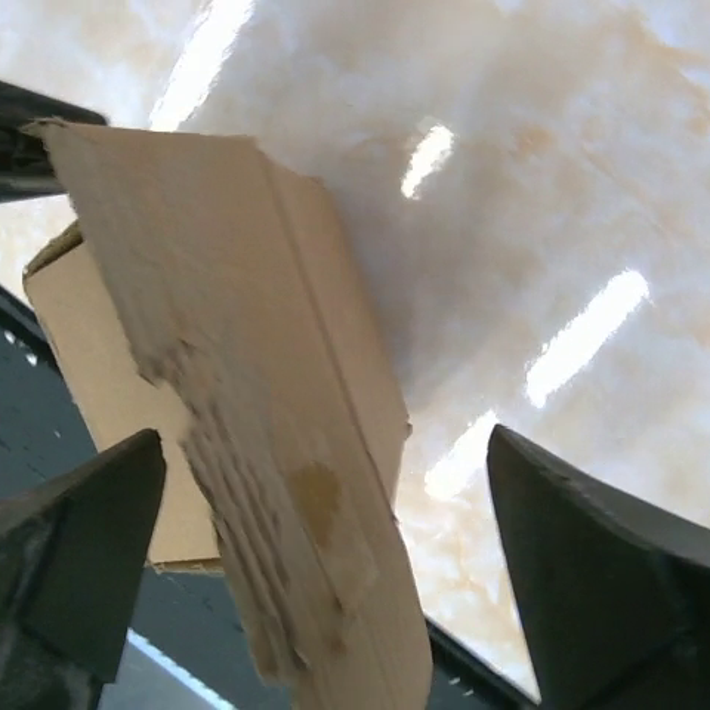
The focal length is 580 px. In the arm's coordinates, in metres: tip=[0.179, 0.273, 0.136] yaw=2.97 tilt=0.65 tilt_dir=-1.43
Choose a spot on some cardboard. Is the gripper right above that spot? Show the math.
Cardboard: pixel (209, 318)
Spot straight below the gripper: (327, 438)
Gap right in the image ≈ -0.015 m
Gap up in the image ≈ 0.037 m
Image right, in the arm's axes = (cos(yaw), sin(yaw)) = (cos(2.97), sin(2.97)) = (-0.985, 0.171)
Image up, in the arm's axes = (-sin(yaw), cos(yaw)) = (-0.171, -0.985)
Move = gap right · image right + gap up · image up = -0.015 · (-0.985, 0.171) + 0.037 · (-0.171, -0.985) = (0.008, -0.039) m
Target = tip + move = (0.179, 0.273) + (0.008, -0.039) = (0.187, 0.234) m
Distance to move = √(0.008² + (-0.039)²) = 0.040 m
Lined up (within 0.02 m)? 0.040 ≥ 0.02, so no
